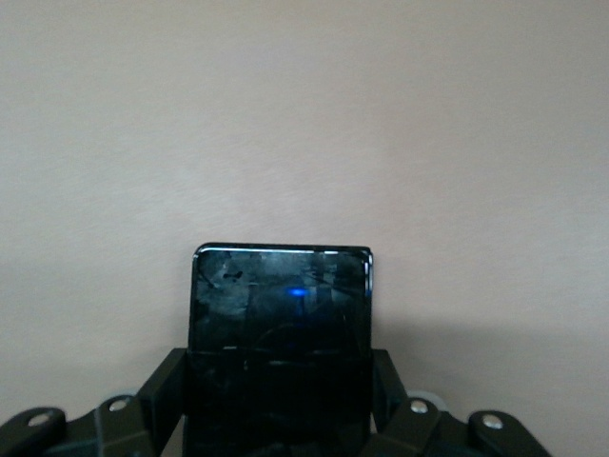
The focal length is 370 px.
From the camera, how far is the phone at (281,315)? about 0.142 m
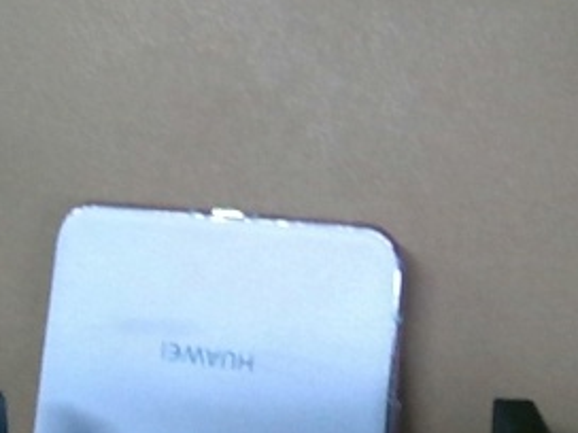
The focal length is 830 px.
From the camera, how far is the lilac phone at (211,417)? about 0.180 m
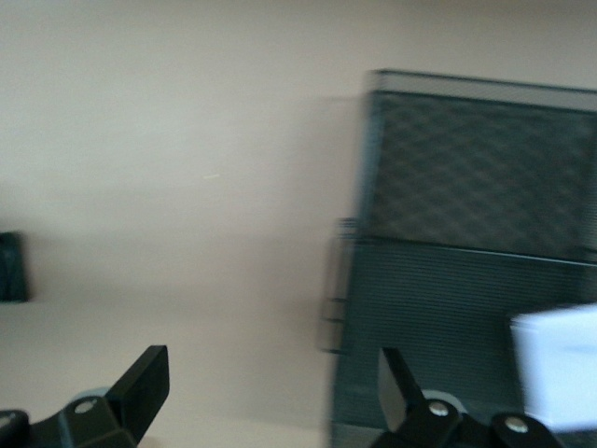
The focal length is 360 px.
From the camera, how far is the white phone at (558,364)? about 0.248 m
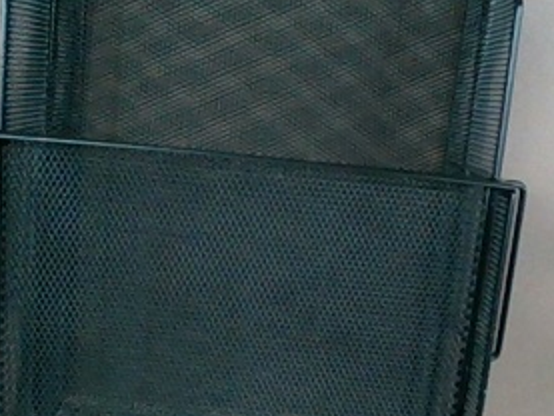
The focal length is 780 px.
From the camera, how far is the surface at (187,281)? about 0.498 m
